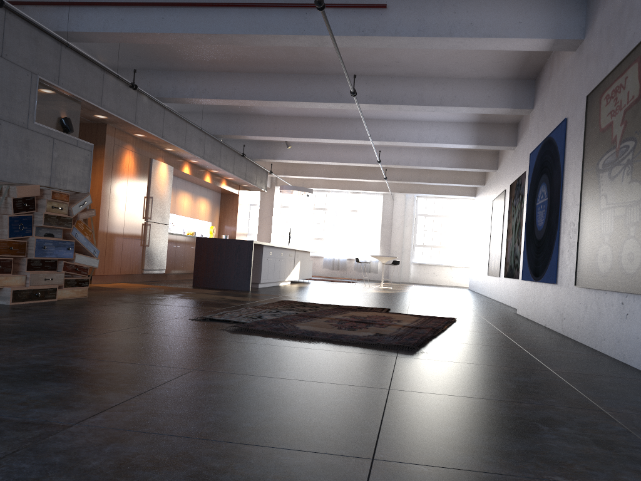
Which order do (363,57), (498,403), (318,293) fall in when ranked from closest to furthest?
(498,403) < (363,57) < (318,293)

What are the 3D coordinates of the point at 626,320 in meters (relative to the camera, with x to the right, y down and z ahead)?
(2.35, 0.56, 4.60)

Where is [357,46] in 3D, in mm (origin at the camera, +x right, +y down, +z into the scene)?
(166, -2669, 7165)

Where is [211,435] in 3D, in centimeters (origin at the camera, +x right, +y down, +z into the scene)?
(-48, 67, 202)

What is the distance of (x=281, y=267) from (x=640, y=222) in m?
9.69

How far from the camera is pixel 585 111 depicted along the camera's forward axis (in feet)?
20.2

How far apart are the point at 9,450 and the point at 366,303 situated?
7.80m

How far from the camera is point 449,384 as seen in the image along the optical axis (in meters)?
3.23

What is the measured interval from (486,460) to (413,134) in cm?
1110

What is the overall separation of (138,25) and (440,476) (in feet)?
23.7

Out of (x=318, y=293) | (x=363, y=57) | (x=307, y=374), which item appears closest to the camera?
(x=307, y=374)

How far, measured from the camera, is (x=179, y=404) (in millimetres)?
2405

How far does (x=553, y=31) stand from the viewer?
6.54 m

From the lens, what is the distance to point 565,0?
6.53 m

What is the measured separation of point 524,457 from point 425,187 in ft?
63.7

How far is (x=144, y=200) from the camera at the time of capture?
10795 mm

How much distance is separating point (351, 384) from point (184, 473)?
1484 mm

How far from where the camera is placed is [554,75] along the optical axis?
7.94 metres

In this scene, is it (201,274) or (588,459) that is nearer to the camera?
(588,459)

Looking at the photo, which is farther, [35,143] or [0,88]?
[35,143]

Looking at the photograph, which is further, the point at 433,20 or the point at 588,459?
the point at 433,20

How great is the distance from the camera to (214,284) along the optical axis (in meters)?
10.6

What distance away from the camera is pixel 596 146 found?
18.7 ft
